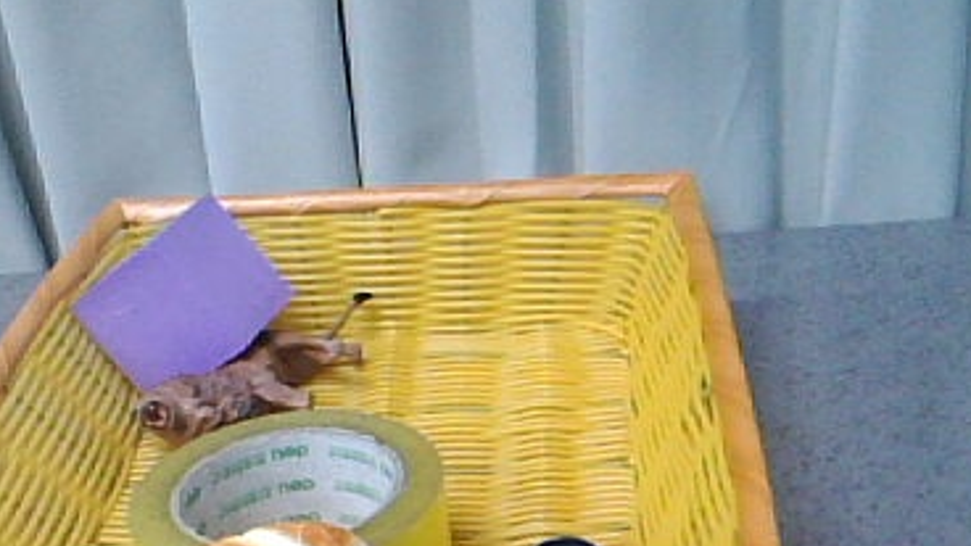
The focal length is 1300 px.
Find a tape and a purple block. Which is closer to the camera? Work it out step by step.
Tape: at (339, 465), depth ≈ 48.9 cm
Purple block: at (180, 307), depth ≈ 55.2 cm
Depths: 48.9 < 55.2
Closer to the camera: tape
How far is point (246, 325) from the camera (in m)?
0.56
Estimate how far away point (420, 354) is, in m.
0.61
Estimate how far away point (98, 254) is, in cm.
59.2
